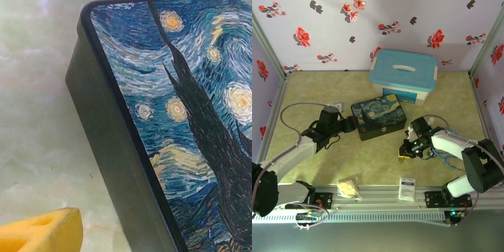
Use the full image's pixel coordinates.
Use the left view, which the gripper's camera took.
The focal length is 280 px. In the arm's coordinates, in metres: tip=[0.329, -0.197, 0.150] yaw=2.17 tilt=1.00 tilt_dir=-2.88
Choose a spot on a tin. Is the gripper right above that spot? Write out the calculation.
Tin: at (238, 123)
Going straight down, the gripper lands at: (87, 220)
Error right in the image ~ 0.074 m
Error up in the image ~ 0.060 m
Image right, in the arm's axes = (cos(yaw), sin(yaw)) = (cos(2.17), sin(2.17)) = (-0.564, 0.826)
Image up, in the arm's axes = (-sin(yaw), cos(yaw)) = (-0.826, -0.564)
Move = error right * image right + error up * image up = 0.074 * (-0.564, 0.826) + 0.060 * (-0.826, -0.564) = (-0.091, 0.027) m
Target = tip + move = (0.329, -0.197) + (-0.091, 0.027) = (0.238, -0.170) m
Distance to move = sqrt((-0.091)**2 + 0.027**2) = 0.095 m
Lined up (within 0.02 m)? 0.095 >= 0.02, so no
